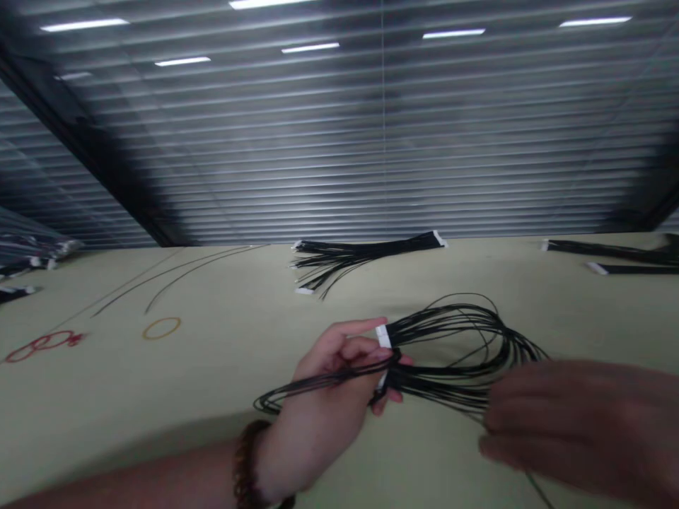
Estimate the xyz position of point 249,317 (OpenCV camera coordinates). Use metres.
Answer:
(-0.125, 0.118, 0.323)

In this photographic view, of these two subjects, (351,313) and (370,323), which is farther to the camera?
(351,313)

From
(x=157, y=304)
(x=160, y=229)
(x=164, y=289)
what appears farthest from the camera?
(x=160, y=229)

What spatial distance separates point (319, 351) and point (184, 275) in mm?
390

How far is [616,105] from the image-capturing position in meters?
0.318

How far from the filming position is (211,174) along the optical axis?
47.3cm

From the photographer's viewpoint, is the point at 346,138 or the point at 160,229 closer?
the point at 346,138

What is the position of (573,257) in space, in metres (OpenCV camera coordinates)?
(0.407, 0.008, 0.361)

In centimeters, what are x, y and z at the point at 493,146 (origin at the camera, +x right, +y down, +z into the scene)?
(26.7, -24.6, 37.1)

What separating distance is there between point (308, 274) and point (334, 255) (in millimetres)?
79

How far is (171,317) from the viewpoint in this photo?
341mm

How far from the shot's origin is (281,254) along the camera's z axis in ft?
1.594

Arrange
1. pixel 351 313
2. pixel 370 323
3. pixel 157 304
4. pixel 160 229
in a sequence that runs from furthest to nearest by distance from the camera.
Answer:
pixel 160 229, pixel 157 304, pixel 351 313, pixel 370 323

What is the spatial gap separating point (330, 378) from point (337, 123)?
18.68 inches

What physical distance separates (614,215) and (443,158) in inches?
16.74

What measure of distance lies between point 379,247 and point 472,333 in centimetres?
27.5

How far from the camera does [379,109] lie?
364 mm

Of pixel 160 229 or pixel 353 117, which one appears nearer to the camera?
pixel 353 117

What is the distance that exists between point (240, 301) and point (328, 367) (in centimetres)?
23.6

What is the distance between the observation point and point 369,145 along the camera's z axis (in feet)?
1.320

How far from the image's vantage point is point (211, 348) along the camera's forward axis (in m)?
0.283

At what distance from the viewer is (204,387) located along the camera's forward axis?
247 millimetres

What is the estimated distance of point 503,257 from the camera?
39.4 centimetres
